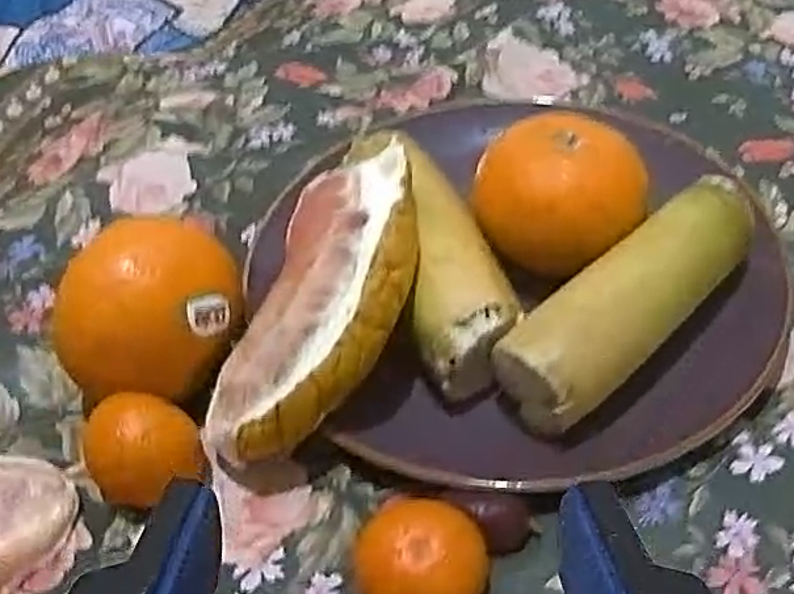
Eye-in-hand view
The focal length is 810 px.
Compared to 4.6 cm, is the pale green-yellow long fruit @ (571, 350) wider?
Options: Yes | No
No
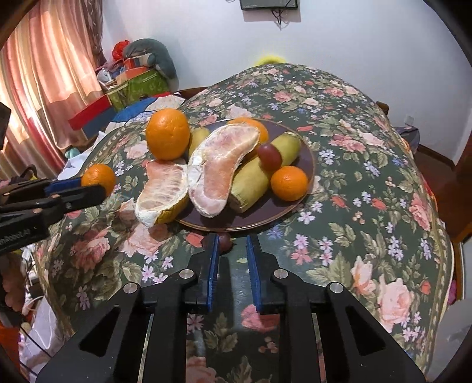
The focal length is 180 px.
Compared to 0.76 cm, is the dark red fruit @ (269, 154) wider?
Options: No | Yes
Yes
